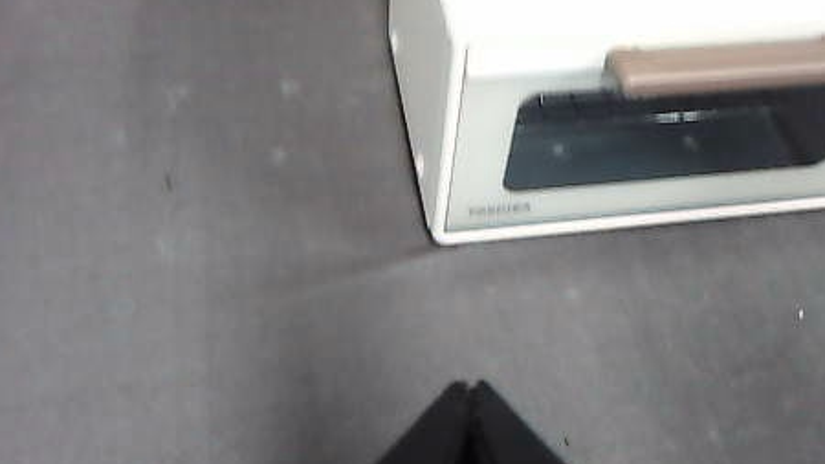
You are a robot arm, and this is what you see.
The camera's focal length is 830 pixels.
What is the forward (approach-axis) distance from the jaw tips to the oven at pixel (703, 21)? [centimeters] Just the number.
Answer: 33.6
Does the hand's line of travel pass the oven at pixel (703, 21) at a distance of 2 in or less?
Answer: No.
